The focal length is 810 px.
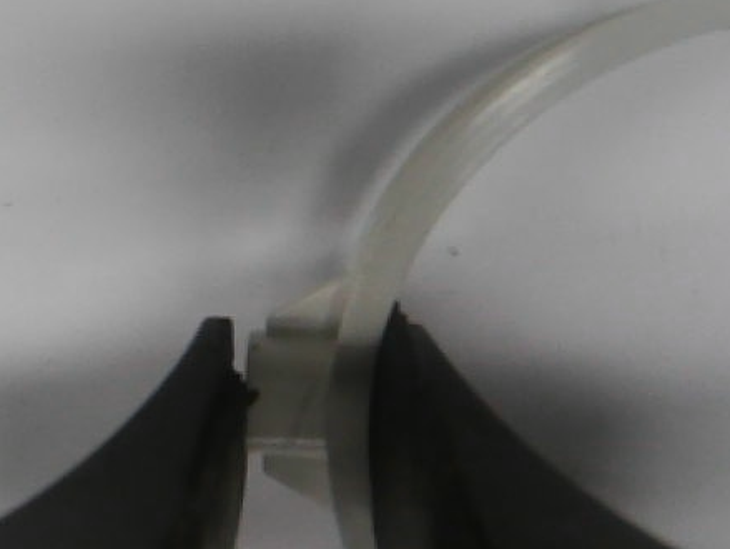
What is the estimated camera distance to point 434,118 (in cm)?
15.7

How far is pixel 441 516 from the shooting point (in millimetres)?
90

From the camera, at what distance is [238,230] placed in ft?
0.50

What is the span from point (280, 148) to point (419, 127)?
0.03 metres

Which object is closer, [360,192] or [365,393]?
[365,393]

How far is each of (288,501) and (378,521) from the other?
4.3 cm

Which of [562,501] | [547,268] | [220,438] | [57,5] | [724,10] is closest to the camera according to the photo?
[562,501]

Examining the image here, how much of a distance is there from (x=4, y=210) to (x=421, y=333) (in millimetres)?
80

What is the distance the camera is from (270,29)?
0.490 feet

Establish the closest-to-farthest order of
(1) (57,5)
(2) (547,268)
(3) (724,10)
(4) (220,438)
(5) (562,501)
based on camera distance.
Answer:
(5) (562,501) → (4) (220,438) → (3) (724,10) → (1) (57,5) → (2) (547,268)

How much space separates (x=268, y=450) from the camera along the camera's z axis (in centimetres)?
12.9

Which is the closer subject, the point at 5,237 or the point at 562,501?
the point at 562,501

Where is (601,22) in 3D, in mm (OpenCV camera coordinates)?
(36, -38, 124)

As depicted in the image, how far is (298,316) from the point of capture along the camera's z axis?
0.13 metres

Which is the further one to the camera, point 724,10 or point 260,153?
point 260,153

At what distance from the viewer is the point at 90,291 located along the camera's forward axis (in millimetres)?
150

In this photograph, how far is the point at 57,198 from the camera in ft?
0.48

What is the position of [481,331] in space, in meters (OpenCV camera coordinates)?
(0.023, 0.011, 0.164)

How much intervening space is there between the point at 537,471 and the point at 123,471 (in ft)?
0.14

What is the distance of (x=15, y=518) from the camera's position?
0.07 metres

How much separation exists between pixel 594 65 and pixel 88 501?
94mm

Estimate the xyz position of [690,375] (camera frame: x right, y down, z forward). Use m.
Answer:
(0.066, 0.020, 0.173)
